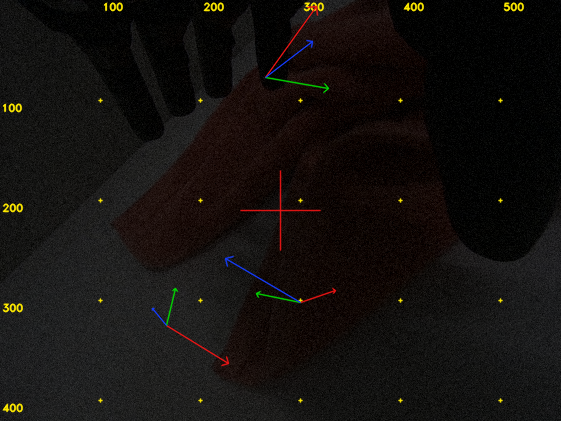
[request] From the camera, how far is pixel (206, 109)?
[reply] 54.5 centimeters
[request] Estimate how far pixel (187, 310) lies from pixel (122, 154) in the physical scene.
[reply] 48.2 centimeters
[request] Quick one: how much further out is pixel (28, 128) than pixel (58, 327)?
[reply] 23.8 centimeters
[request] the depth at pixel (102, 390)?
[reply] 21.1 centimeters
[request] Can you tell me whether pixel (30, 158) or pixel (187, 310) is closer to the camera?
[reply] pixel (187, 310)
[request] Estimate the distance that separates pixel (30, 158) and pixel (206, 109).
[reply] 28.6 centimeters
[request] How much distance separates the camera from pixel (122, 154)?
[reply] 61.9 centimeters
